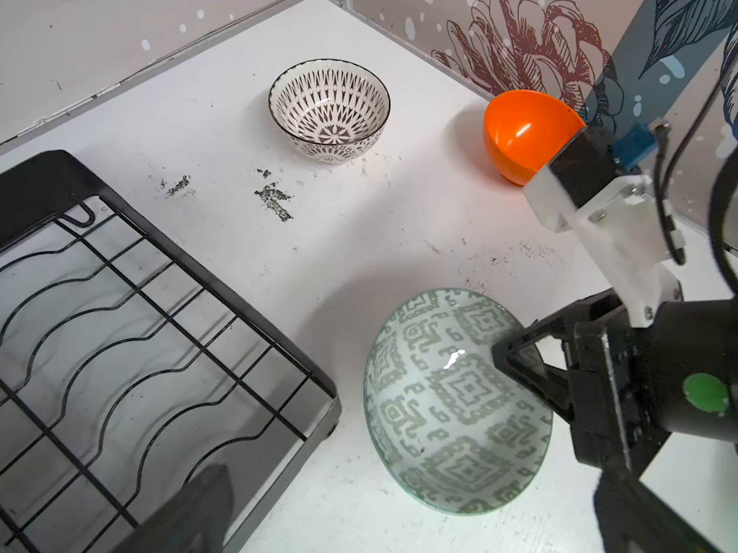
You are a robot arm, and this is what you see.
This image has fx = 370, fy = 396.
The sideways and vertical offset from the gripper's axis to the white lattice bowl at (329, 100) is 83 mm left and 56 mm up.
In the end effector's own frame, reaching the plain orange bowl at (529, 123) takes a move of 138 mm right, 34 mm up and 378 mm forward.
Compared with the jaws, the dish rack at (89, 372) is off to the left.
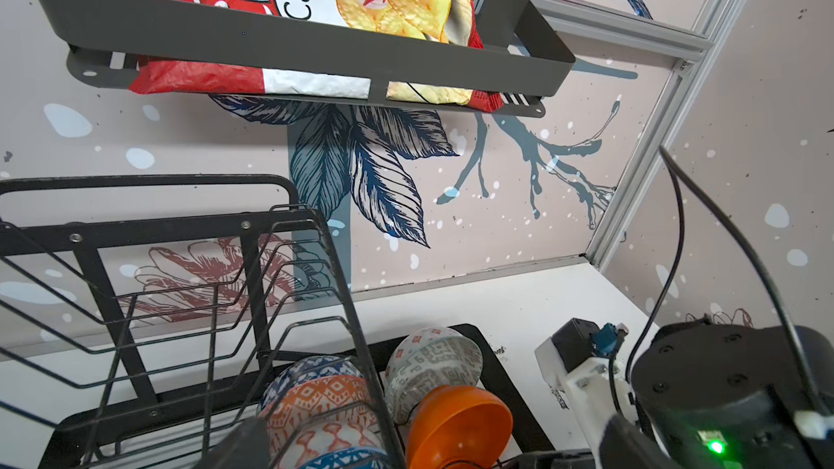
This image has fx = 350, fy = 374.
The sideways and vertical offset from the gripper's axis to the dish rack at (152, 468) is 257 mm left and 242 mm down.
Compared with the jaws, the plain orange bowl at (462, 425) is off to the right.
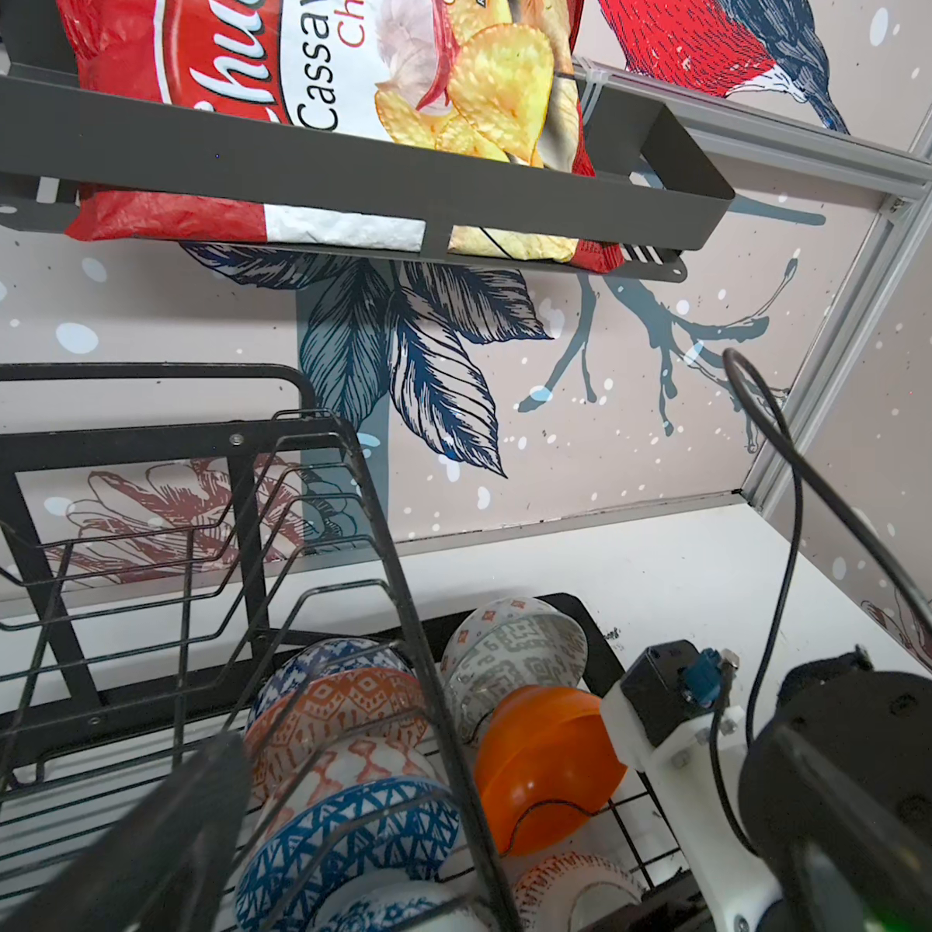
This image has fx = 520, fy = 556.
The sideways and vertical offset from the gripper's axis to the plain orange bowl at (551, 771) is 38 mm right and 252 mm down.
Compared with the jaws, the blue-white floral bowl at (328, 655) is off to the left.
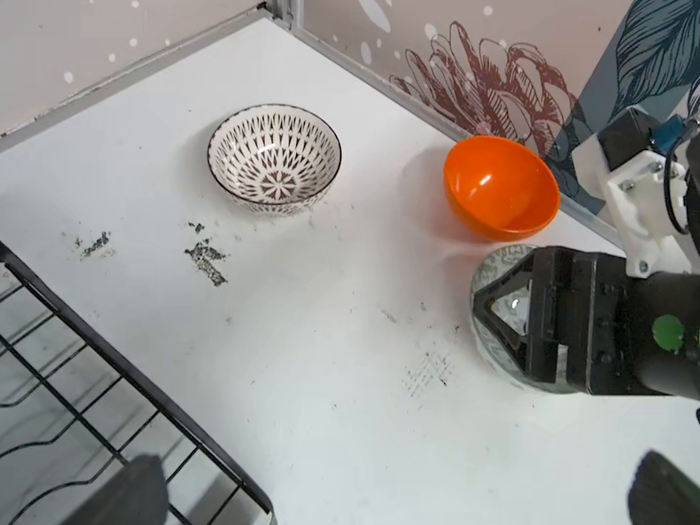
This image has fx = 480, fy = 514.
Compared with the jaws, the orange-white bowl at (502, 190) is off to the right.
